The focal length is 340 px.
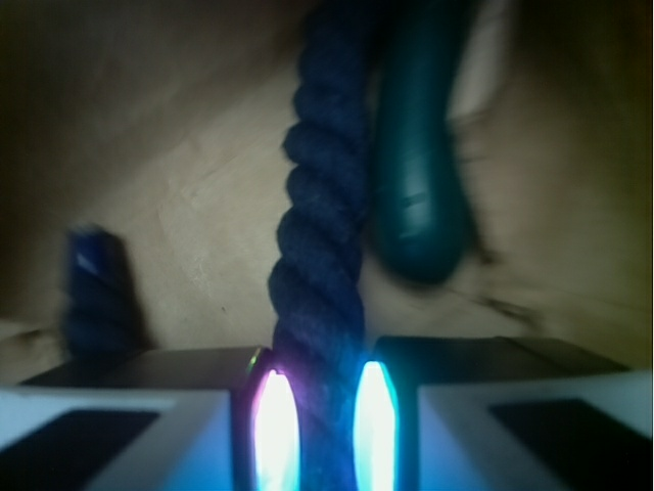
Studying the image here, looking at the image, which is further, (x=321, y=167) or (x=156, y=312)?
(x=156, y=312)

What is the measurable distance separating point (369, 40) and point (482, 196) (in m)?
0.052

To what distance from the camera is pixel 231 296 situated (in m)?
0.100

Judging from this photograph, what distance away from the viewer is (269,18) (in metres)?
0.092

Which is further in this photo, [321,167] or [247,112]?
[247,112]

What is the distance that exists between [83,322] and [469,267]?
0.103 metres

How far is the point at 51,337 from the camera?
9.9 centimetres

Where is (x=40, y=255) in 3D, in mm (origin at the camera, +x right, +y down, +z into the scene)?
(-87, 2, 103)

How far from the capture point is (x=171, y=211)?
10.4cm

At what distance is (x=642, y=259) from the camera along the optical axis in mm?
87

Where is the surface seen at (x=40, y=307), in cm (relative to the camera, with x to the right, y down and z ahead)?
(-8.6, 1.8, 10.2)

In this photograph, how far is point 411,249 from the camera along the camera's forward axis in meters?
0.083

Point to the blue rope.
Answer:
(324,216)

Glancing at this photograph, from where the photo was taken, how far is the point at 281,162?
102 mm

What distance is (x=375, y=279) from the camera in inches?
3.89
